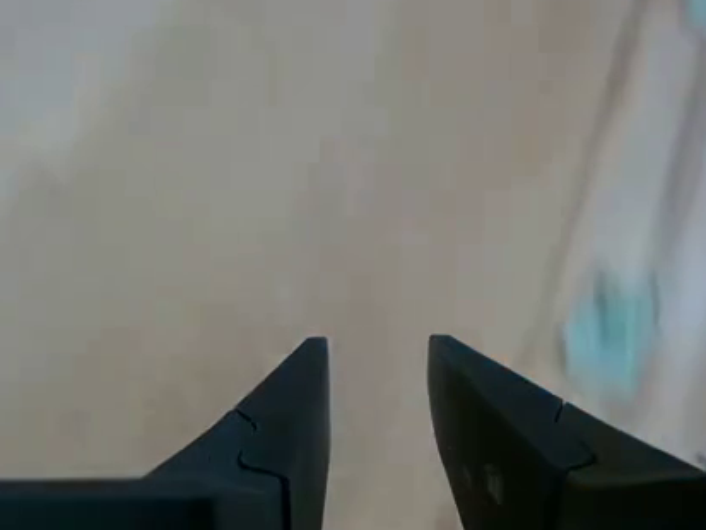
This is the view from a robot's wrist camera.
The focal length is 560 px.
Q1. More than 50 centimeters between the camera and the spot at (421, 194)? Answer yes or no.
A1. No

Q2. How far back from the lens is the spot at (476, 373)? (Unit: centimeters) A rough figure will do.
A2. 9 centimeters

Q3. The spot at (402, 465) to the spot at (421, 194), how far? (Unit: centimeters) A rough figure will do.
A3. 11 centimeters

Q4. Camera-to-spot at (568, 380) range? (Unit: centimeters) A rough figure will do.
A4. 25 centimeters

